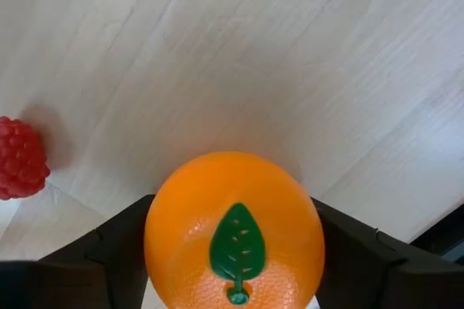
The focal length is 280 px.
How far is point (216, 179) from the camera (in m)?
0.07
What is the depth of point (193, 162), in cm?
8.3
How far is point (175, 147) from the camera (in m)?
0.09
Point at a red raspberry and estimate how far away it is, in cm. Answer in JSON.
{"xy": [9, 160], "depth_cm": 8.7}
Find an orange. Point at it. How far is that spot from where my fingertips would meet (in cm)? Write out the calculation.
Where the fingertips would meet: pixel (217, 205), depth ~ 11.0 cm
Orange: pixel (234, 232), depth ~ 7.0 cm
Forward = object depth - fingertip depth = 7.0 - 11.0 = -4.0 cm
Right of the fingertips ~ 0.1 cm
Down from the fingertips ~ 0.0 cm
Total distance = sqrt(forward**2 + right**2 + down**2) = sqrt((-4.0)**2 + 0.1**2 + 0.0**2) = 4.0 cm
